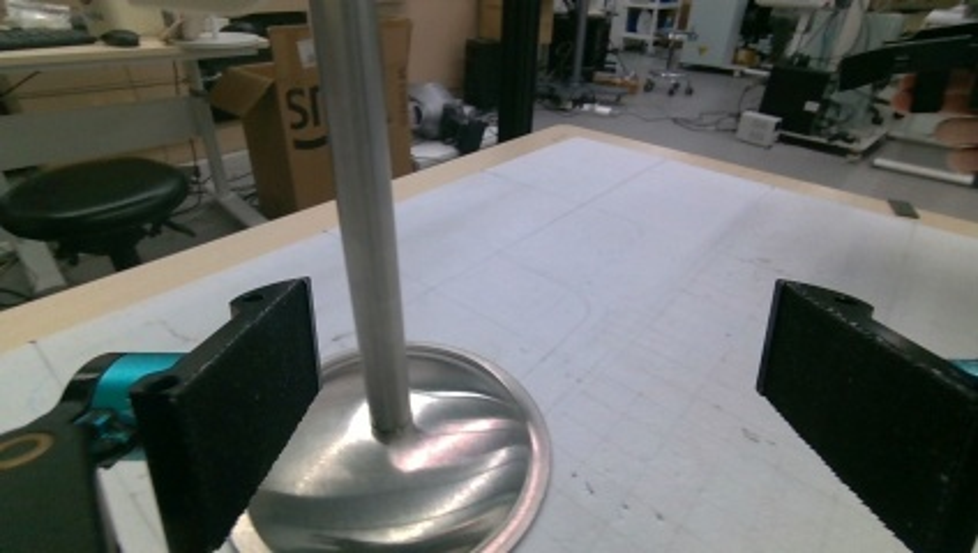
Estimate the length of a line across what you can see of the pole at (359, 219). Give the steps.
True span ≈ 1.9 cm
Endpoints: (339, 222), (394, 215)
Span in pixels = √((394 − 339)² + (222 − 215)²) = 55 px
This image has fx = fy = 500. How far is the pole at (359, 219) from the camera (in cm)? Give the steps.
Distance = focal length × true span ÷ span in pixels = 500 × 1.9 ÷ 55 = 17.3 cm
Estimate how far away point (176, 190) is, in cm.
104.3
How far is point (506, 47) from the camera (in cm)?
142.7
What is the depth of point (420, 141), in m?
2.581
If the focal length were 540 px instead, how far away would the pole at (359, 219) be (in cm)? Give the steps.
Distance = focal length × true span ÷ span in pixels = 540 × 1.9 ÷ 55 = 18.7 cm
